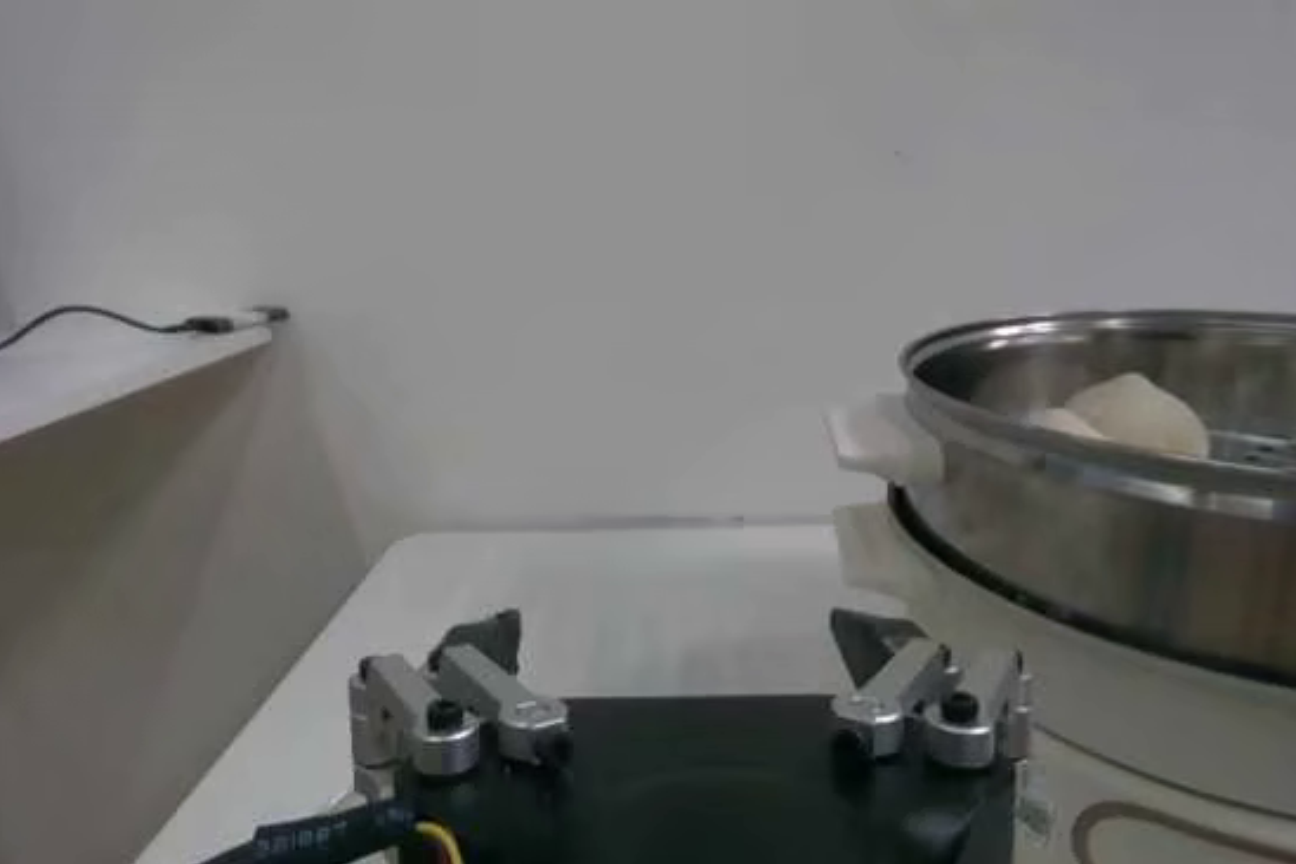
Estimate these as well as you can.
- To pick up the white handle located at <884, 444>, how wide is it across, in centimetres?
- I'd put it at 4.0 centimetres.
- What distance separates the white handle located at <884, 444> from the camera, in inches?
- 13.6 inches, roughly.
